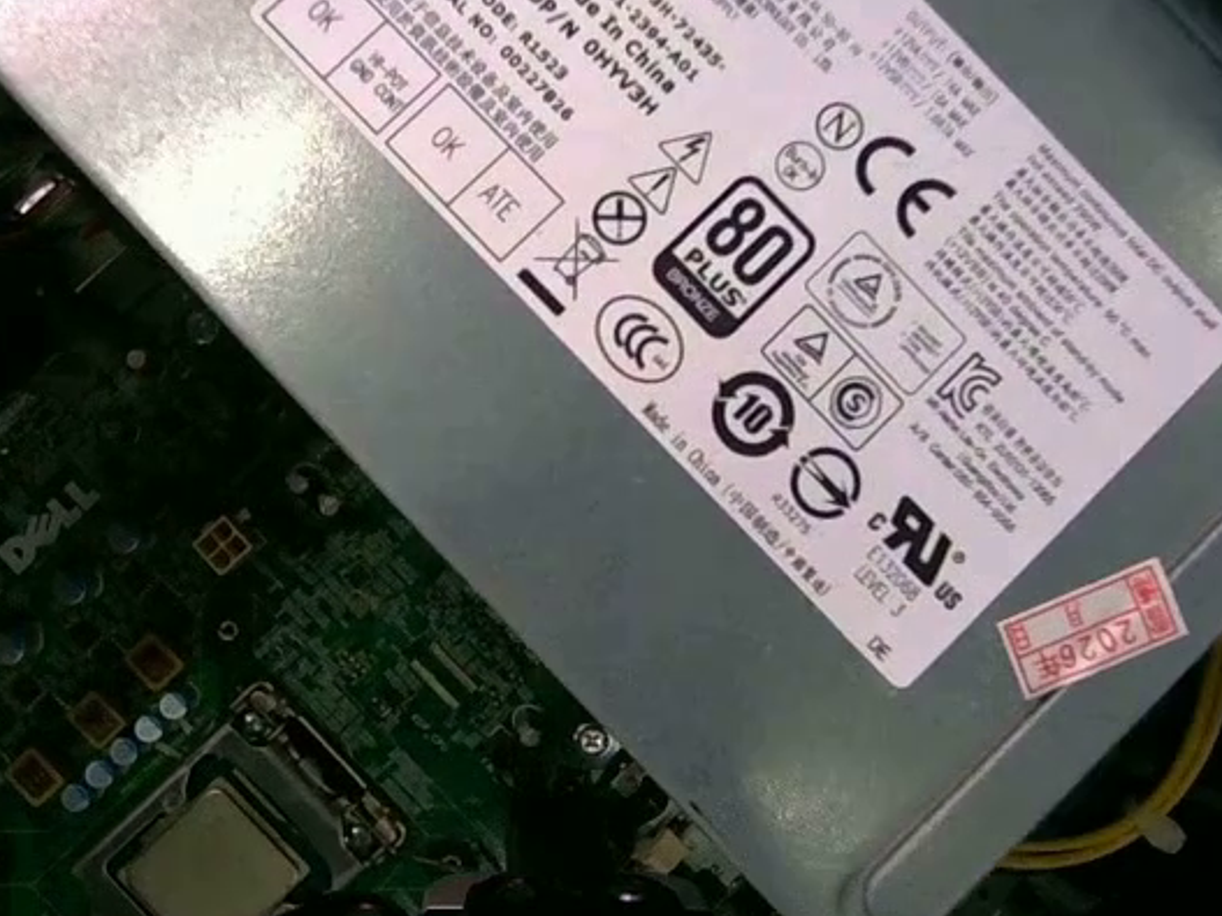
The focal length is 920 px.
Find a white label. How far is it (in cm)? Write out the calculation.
Position in the image: (666, 91)
Edges: (574, 352), (931, 10)
Size in the image = √((931 - 574)² + (352 - 10)²) = 494 px
True size ≈ 4.3 cm
Depth = focal length × true size / size in the image = 920 × 4.3 / 494 = 8.0 cm
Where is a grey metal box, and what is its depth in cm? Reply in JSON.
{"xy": [863, 798], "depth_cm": 7.6}
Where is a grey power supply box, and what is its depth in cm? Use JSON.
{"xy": [202, 31], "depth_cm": 7.6}
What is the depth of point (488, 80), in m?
0.08
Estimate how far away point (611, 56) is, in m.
0.08
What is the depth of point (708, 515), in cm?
7.6
